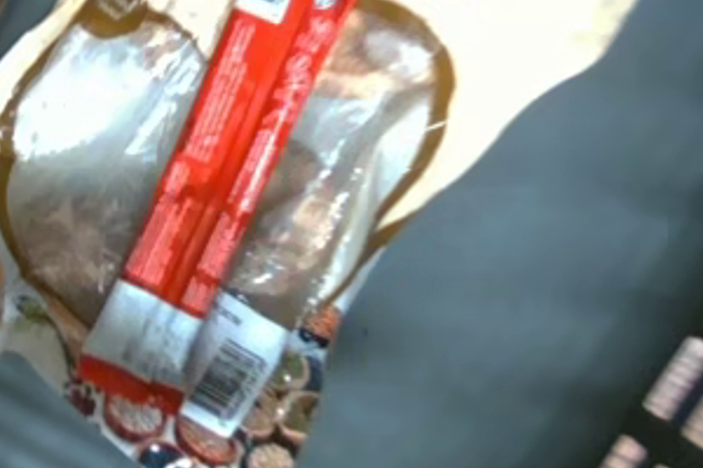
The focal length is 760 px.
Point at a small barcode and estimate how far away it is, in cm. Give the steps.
Location: (233, 375)
Edges: (212, 412), (248, 352)
Apparent size = √((248 - 212)² + (412 - 352)²) = 70 px
Real size ≈ 2.2 cm
Depth = focal length × real size / apparent size = 760 × 2.2 / 70 = 23.9 cm
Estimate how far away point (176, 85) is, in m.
0.224
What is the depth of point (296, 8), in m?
0.206
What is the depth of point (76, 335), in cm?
22.7
